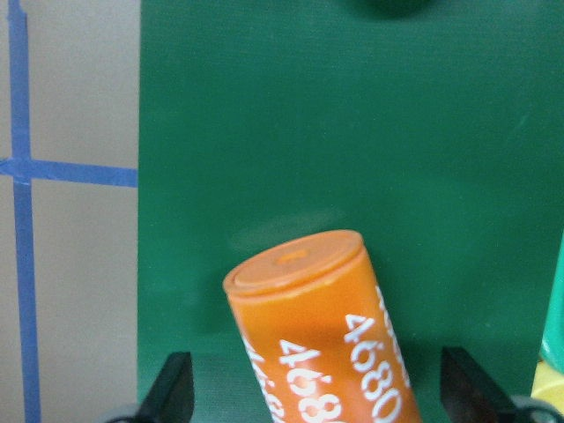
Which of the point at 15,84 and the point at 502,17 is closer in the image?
the point at 502,17

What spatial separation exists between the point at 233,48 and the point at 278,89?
0.020 m

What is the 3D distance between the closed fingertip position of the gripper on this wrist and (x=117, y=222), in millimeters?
129

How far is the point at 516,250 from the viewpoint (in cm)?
14.4

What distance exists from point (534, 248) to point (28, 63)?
0.802 ft

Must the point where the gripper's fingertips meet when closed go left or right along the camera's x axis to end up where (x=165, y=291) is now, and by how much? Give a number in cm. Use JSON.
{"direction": "left", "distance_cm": 5.6}

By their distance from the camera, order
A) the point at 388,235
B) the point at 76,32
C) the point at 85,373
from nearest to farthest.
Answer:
the point at 388,235 < the point at 76,32 < the point at 85,373

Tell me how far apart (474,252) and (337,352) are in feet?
0.207

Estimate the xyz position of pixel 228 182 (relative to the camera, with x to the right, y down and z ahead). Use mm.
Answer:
(-19, -10, 145)

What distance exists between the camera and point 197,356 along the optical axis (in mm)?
157

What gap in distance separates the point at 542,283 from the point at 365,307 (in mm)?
71

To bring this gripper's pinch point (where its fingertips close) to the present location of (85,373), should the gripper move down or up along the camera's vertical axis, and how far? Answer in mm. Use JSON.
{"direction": "down", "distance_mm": 37}

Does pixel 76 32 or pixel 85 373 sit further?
pixel 85 373

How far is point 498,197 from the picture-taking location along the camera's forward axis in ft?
0.464

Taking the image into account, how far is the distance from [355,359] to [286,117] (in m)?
0.081

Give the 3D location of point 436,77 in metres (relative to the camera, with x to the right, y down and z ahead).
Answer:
(0.051, -0.044, 0.136)

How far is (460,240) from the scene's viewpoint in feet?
0.475

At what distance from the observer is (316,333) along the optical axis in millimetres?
120

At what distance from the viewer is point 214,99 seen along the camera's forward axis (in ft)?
0.458

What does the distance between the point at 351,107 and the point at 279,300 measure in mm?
69

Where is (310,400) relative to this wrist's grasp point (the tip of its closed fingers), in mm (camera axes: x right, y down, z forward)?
(-4, 0, -36)

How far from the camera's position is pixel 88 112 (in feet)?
0.694

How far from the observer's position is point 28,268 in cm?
22.9

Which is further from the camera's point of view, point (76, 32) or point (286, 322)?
point (76, 32)

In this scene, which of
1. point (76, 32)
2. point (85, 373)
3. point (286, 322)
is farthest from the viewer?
point (85, 373)

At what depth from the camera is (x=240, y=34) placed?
136 mm

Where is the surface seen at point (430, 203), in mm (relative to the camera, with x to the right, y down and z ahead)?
(51, -3, 143)
